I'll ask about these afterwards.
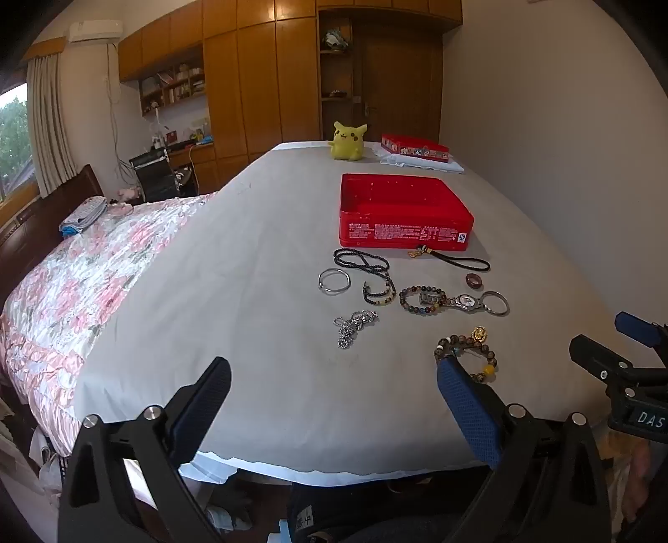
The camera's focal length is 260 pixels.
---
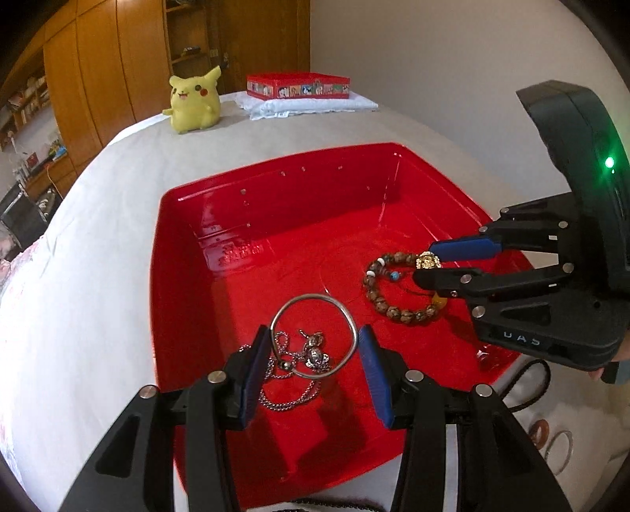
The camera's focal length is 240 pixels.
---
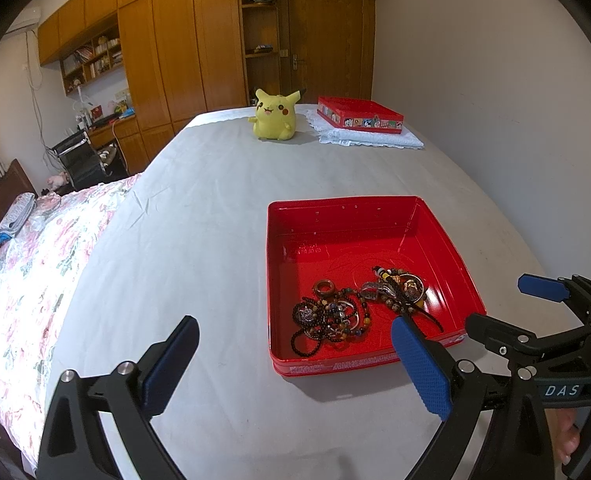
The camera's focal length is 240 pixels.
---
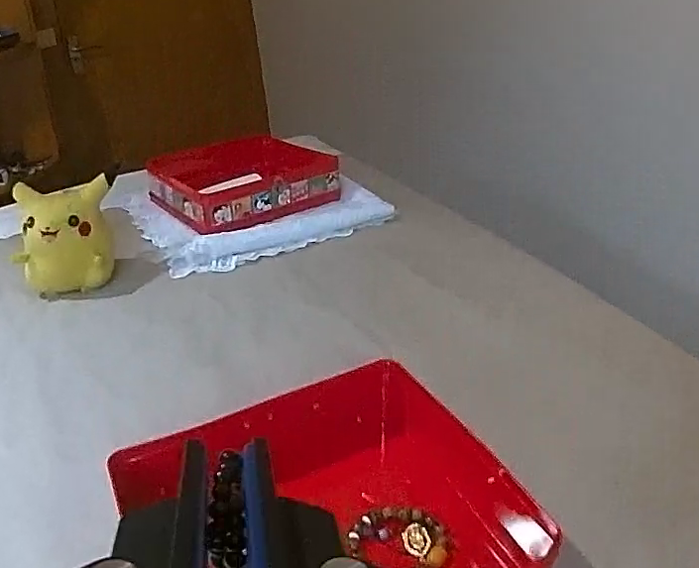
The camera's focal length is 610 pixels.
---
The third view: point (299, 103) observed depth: 237.1 centimetres
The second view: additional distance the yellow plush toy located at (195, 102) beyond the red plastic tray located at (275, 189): 16.9 centimetres
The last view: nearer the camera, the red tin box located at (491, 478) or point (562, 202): The red tin box located at (491, 478)
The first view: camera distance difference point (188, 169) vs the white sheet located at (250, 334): 188.3 centimetres
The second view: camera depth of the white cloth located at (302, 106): 48.6 centimetres
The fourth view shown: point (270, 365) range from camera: 61.6 centimetres
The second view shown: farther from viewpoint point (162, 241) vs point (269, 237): Point (269, 237)
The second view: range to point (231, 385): 7.5 centimetres
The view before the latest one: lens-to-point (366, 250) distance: 36.6 centimetres
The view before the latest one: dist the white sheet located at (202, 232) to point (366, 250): 28.0 centimetres
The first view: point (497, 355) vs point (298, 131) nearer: Point (497, 355)
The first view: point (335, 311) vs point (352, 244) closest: Point (335, 311)
